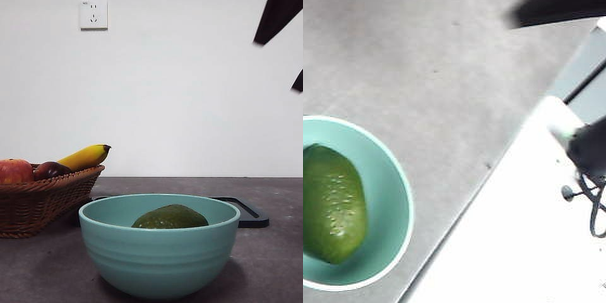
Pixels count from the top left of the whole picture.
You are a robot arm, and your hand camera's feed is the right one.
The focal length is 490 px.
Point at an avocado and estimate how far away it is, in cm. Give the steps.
Position in the image: (322, 203)
Edge pixels: (325, 147), (334, 263)
Span in the image = sqrt((334 - 325)**2 + (263 - 147)**2) = 116 px
Physical span ~ 8.2 cm
Distance = focal length * physical span / span in the image = 490 * 8.2 / 116 = 34.6 cm
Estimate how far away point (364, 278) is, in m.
0.318
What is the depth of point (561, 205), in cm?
52.3
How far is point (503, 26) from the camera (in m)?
0.576
